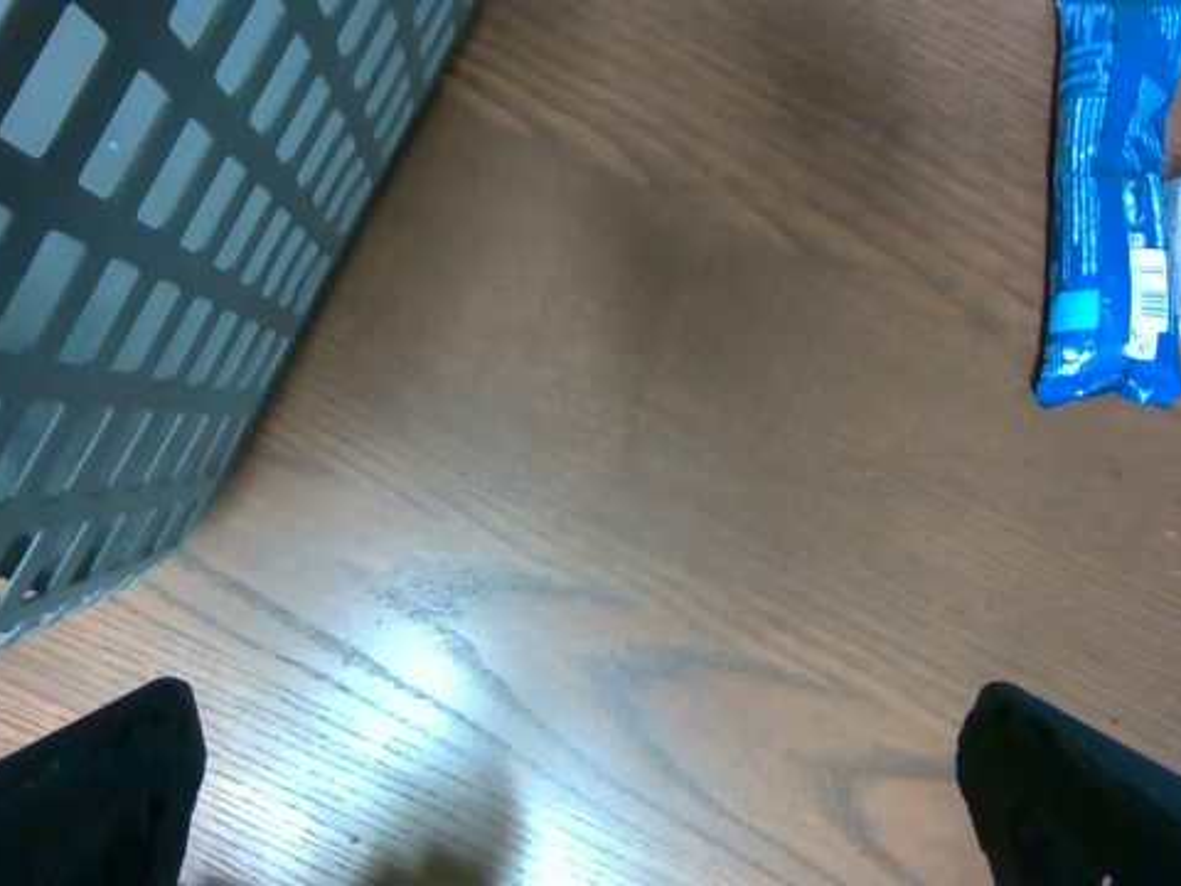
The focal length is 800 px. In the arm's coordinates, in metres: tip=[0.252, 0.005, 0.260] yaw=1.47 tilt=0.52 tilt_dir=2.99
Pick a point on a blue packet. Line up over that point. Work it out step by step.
Blue packet: pixel (1115, 348)
Where the gripper would land: (554, 554)
Offset right in the picture ≈ 0.243 m
Offset up in the picture ≈ 0.094 m
Picture right, in the arm's axes = (cos(yaw), sin(yaw)) = (cos(1.47), sin(1.47)) = (0.101, 0.995)
Picture up, in the arm's axes = (-sin(yaw), cos(yaw)) = (-0.995, 0.101)
Move = offset right × picture right + offset up × picture up = 0.243 × (0.101, 0.995) + 0.094 × (-0.995, 0.101) = (-0.069, 0.251) m
New position = tip + move = (0.252, 0.005) + (-0.069, 0.251) = (0.183, 0.256) m
Distance to move = √((-0.069)² + 0.251²) = 0.260 m
Lined up before moving (within 0.02 m)? 0.260 ≥ 0.02, so no
